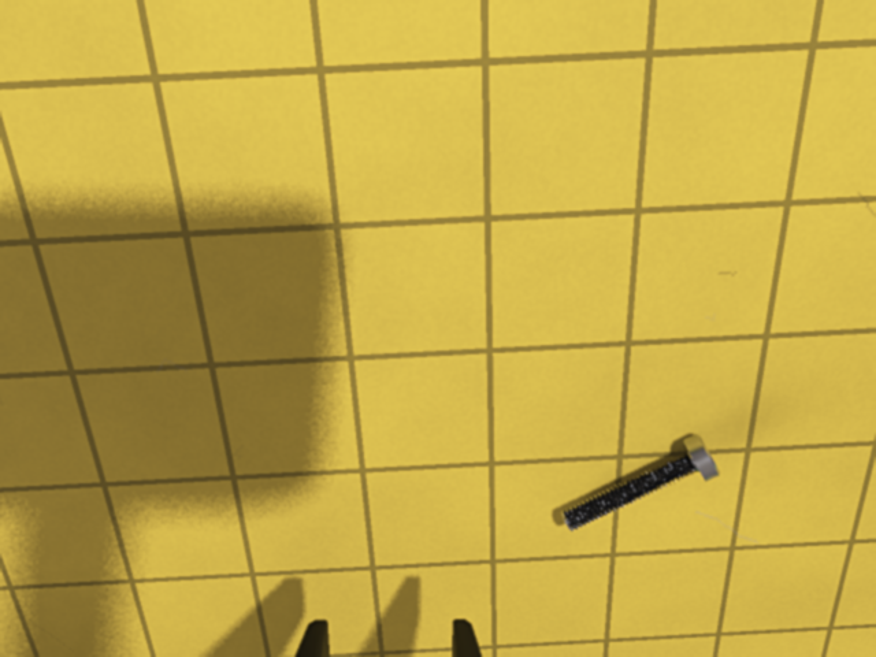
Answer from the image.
1. For the fingertips to meet the bolt, what sideways, vertical and forward/back shift is required, in centimeters? Round it. Leave out the unit. Use signs: + is right and up and forward.
+4, +1, +2
2. How far laterally do the gripper fingers have to travel to be aligned with pixel (x=118, y=435), in centimeters? Round it. Leave out the unit. Count right as positive.
-4
3. In gripper terms, how much left/right and up/down until the tool tip points at pixel (x=582, y=489), in centimeters? Round it. Leave out the unit. Use signs: + is right and up.
+3, +1
4. How distant is pixel (x=671, y=101) from the gripper fingertips, in centimeters? Round it. Leave out the unit.
9
5. I'd like to know the vertical offset, gripper frame, from my fingers' line to pixel (x=118, y=435). [centimeters] Round it. Leave out the unit. Count up as positive.
+2
